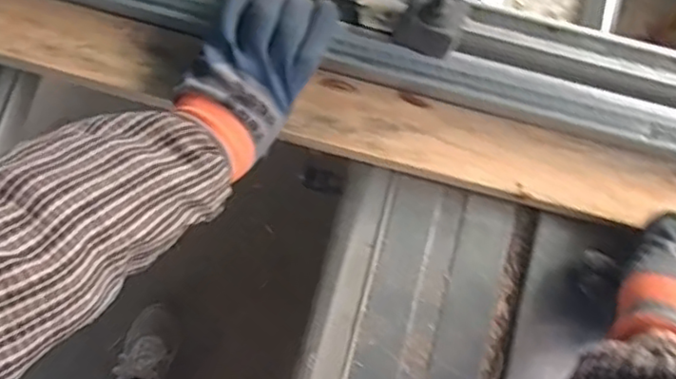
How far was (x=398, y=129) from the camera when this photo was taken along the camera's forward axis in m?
0.532

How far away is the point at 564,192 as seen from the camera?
53.0 centimetres

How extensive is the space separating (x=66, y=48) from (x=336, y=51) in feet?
0.736

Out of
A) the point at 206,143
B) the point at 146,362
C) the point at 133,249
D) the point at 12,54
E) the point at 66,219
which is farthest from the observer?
the point at 146,362

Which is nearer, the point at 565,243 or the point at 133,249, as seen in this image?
the point at 133,249

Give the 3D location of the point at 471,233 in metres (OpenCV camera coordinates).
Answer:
(0.110, 0.037, 0.546)

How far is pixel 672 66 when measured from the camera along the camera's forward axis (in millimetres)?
521

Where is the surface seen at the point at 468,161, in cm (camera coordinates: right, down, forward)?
(10.4, -2.3, 53.2)

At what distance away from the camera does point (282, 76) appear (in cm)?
48.2

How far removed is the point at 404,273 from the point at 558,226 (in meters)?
0.135

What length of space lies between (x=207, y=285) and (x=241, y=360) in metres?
0.169

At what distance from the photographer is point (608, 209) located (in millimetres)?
528

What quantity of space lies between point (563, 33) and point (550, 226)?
15.6cm

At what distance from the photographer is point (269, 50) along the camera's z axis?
1.571 ft

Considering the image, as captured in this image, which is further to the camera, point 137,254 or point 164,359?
point 164,359

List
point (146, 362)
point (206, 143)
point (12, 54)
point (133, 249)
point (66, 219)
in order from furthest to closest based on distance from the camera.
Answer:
point (146, 362), point (12, 54), point (206, 143), point (133, 249), point (66, 219)

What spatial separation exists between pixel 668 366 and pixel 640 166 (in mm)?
196

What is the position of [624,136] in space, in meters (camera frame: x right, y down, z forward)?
(0.223, -0.041, 0.525)

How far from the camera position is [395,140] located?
1.728ft

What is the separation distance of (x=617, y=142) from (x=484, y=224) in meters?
0.121

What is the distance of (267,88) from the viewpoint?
18.74 inches

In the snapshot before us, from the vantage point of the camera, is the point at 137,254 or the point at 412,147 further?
the point at 412,147

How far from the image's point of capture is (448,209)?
1.803 ft
